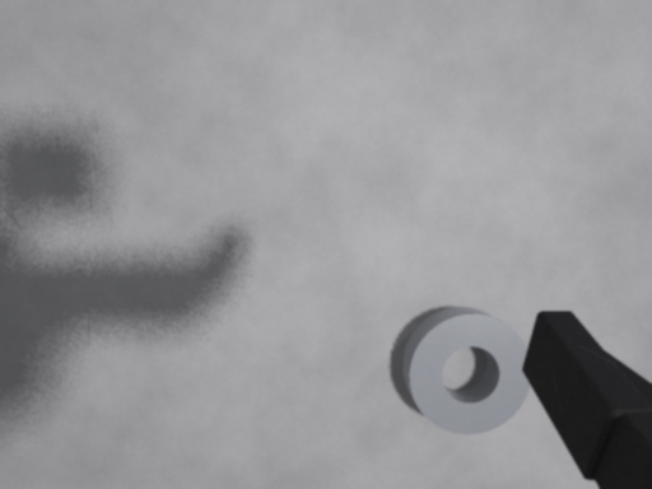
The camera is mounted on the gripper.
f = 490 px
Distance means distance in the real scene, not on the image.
Operator: Find the distance between point (196,98) and point (318,32).
Robot: Around 7.6 centimetres
Operator: Estimate how far from the lens point (37,96) is.
Robot: Around 26.3 centimetres
Operator: In this image, is point (539,231) over 21 centimetres away from the camera? (Y/N)
Robot: Y
Operator: How far is it from point (37,96) over to point (324,17)?
Robot: Around 16.1 centimetres
